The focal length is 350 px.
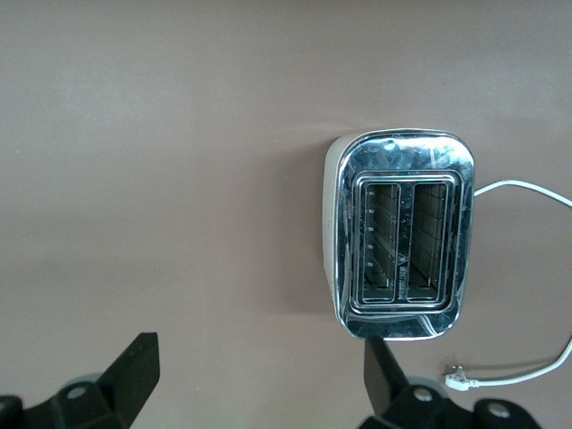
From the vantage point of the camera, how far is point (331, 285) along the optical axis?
1.456 ft

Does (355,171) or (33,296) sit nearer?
(355,171)

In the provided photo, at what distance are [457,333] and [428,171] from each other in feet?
1.250

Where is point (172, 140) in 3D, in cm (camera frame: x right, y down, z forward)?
(-17.9, -11.7, 55.0)

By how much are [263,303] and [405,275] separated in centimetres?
28.2

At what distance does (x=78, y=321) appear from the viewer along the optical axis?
2.022 feet

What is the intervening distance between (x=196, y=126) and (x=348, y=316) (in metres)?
0.359

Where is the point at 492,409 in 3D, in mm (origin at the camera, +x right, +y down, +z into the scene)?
(57, 54, 95)

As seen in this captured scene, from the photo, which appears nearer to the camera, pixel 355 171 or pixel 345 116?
pixel 355 171

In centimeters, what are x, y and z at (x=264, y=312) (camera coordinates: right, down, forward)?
(-3.8, 17.2, 60.9)

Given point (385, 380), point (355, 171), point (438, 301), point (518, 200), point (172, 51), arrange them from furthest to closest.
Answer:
1. point (518, 200)
2. point (172, 51)
3. point (438, 301)
4. point (355, 171)
5. point (385, 380)

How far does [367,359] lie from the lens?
5.92 inches

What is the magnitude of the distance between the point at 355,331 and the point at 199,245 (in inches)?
11.68

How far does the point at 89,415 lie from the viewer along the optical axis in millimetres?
95

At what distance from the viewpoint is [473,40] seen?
512mm

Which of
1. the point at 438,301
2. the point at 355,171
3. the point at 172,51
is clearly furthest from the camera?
the point at 172,51

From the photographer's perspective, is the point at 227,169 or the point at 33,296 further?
the point at 33,296

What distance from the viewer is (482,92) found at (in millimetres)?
528

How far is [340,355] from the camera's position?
625 mm

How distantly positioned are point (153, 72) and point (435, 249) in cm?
47.2

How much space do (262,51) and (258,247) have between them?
30.5 centimetres

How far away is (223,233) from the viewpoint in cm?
58.0

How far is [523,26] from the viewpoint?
0.508m
